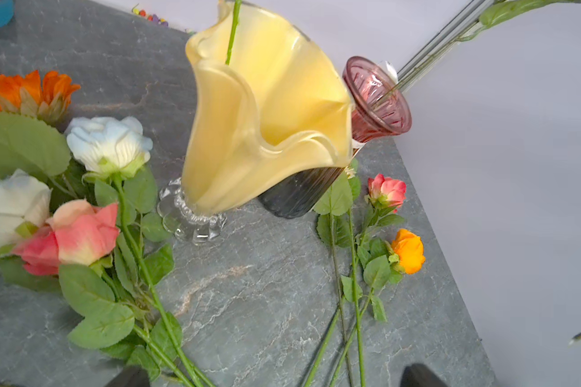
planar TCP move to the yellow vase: right: 0.2 centimeters / up: 5.3 centimeters
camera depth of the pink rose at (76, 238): 26.1 centimeters
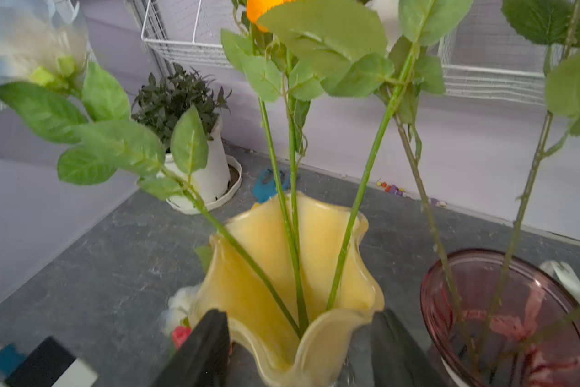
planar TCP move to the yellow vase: right: 0.2 centimeters / down: 10.6 centimeters
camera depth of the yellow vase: 18.9 centimeters
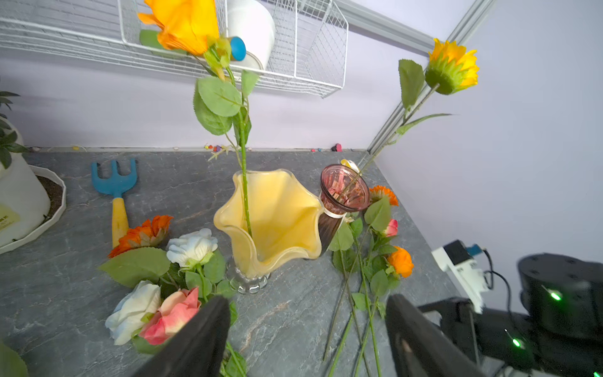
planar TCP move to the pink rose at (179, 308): left: 18.6 centimeters / down: 20.7 centimeters
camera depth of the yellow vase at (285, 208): 34.0 centimeters
